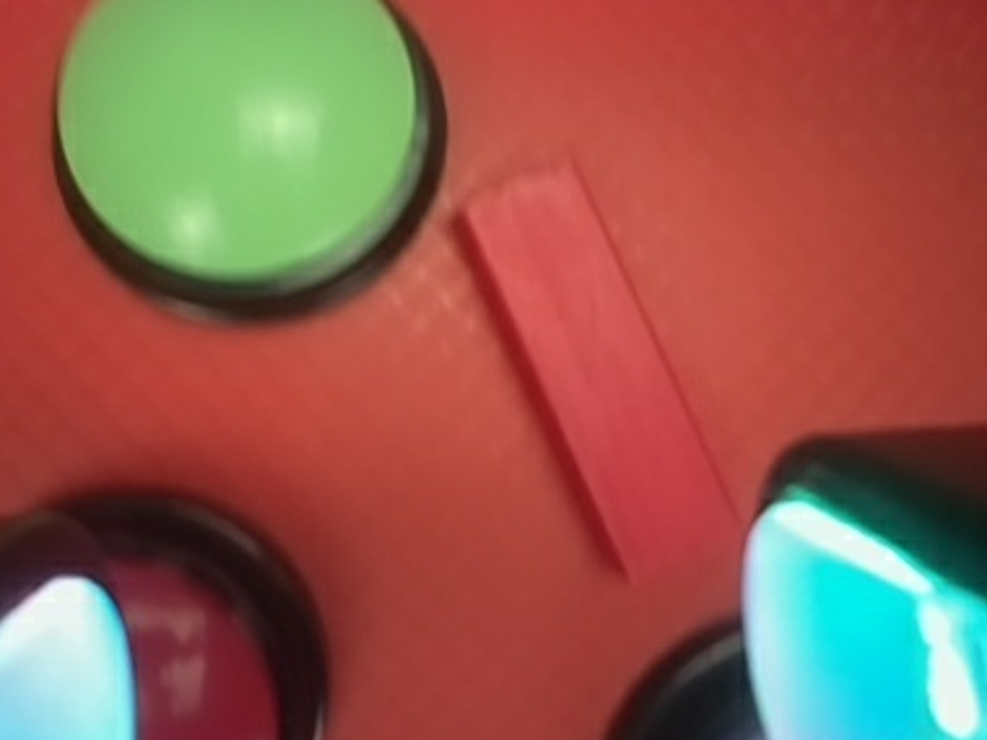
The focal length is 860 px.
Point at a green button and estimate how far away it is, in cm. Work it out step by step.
Pixel: (245, 120)
Endpoints: (95, 5), (393, 222)
Apparent size = √((393 - 95)² + (222 - 5)²) = 369 px
Real size ≈ 7.2 cm
Distance from the camera = focal length · real size / apparent size = 860 · 7.2 / 369 = 16.8 cm
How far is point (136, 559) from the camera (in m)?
0.161
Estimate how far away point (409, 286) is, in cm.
19.7
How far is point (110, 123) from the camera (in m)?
0.161
